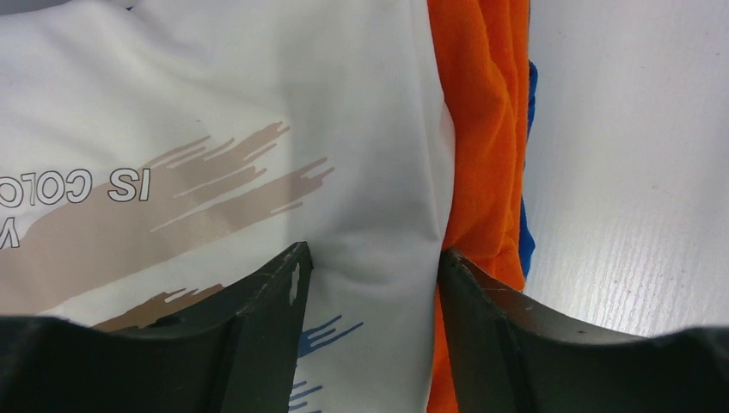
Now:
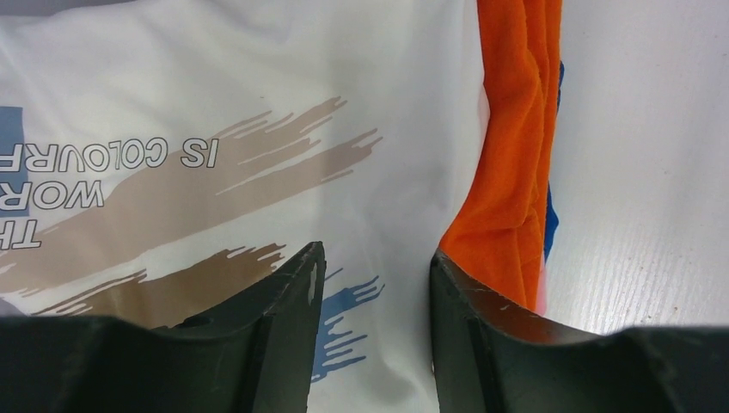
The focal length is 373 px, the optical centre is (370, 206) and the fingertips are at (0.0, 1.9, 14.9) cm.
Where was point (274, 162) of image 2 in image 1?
[215, 193]
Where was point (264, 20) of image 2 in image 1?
[186, 36]
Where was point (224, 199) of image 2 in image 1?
[160, 236]
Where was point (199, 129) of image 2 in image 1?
[126, 159]
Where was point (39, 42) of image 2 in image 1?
out of view
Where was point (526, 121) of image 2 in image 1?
[496, 142]
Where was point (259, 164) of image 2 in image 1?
[198, 196]
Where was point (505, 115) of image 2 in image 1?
[473, 136]
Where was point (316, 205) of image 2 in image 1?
[266, 240]
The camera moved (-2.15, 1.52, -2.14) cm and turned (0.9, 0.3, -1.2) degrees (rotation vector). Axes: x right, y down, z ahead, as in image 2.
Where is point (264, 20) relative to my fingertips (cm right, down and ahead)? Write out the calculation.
Match in image 1: (186, 36)
Lens distortion: small
Corrected for the turn = (186, 36) rotated by (-0.9, -0.3, 1.2) degrees = (188, 39)
Parallax in x = 188 - 264 = -76 px
Pixels from centre = 188 - 370 = -182 px
Depth = (focal length * move right - pixels from centre * move ahead) / parallax = (373 * (-2.15) - (-182) * (-2.14)) / (-76) = (-801.95 - 389.48) / (-76) = -1191.43 / (-76) = 15.7 cm
Right of the camera = (x - centre x) * depth / focal length = (264 - 370) * 15.7 / 373 = -4.5 cm
Down from the camera = (y - centre y) * depth / focal length = (20 - 206) * 15.7 / 373 = -7.8 cm
Offset = (right, down, depth) - fingertips = (-4.5, -7.8, 15.7) - (0.0, 1.9, 14.9) = (-4.5, -9.7, 0.8) cm
Would closing now pinch that exact spot? no
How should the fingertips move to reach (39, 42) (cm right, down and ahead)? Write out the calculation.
Match in image 1: out of view, so can't triangulate
Depth by eye: about 15.5 cm
Right of the camera: about -14.0 cm
Down from the camera: about -6.9 cm
Offset = (right, down, depth) - fingertips = (-14.0, -6.9, 15.5) - (0.0, 1.9, 14.9) = (-14.0, -8.8, 0.6) cm
Would closing now pinch that exact spot? no
